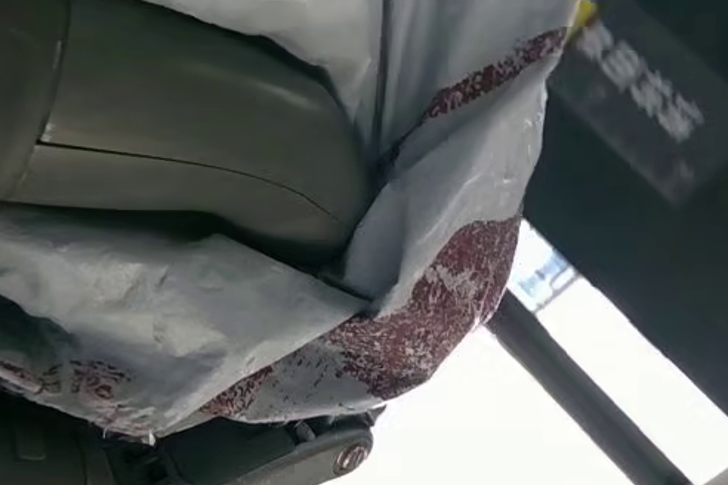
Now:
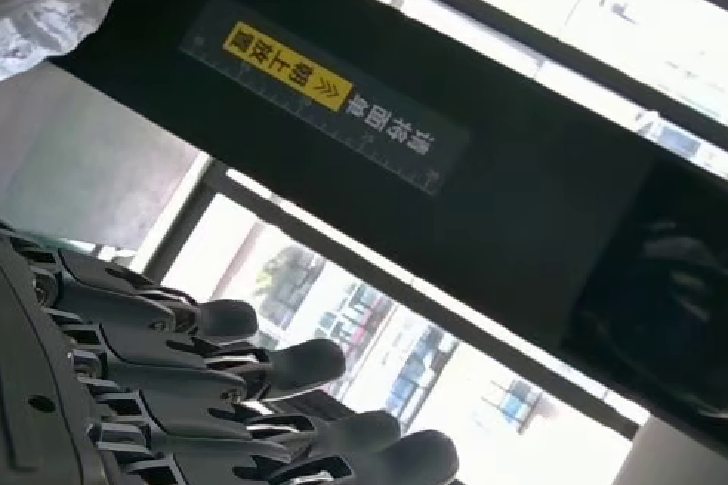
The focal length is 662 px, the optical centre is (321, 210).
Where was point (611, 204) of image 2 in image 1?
out of view
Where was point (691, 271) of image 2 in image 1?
out of view
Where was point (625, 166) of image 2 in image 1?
out of view
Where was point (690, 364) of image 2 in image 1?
out of view
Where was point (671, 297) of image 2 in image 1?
out of view
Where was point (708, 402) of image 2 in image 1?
out of view
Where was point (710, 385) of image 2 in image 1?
out of view
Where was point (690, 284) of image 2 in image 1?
out of view
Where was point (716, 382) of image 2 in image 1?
out of view
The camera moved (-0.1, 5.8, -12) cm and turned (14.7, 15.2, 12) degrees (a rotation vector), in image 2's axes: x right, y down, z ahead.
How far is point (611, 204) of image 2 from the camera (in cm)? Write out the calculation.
In image 1: out of view, so can't triangulate
Estimated depth ≈ 42.8 cm
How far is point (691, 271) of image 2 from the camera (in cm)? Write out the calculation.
In image 1: out of view, so can't triangulate
Estimated depth ≈ 42.1 cm
